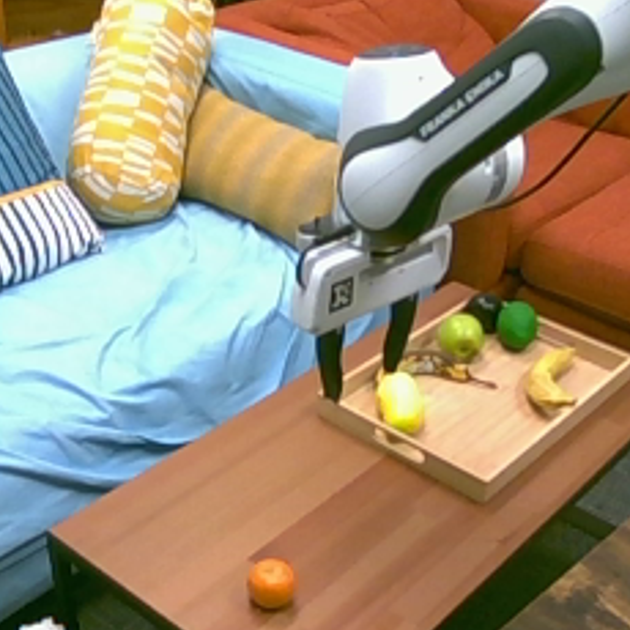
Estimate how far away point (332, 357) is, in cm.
109.7
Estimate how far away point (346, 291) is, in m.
1.05
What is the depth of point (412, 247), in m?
1.09
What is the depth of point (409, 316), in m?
1.15
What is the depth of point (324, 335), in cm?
108.8
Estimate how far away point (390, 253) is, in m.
1.05
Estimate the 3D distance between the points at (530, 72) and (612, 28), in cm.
6.1
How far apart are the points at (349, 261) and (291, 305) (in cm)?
6.9
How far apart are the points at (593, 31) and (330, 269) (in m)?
0.34
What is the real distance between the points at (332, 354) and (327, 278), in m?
0.10
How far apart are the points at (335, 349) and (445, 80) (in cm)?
27.8
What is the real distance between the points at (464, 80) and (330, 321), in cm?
30.1
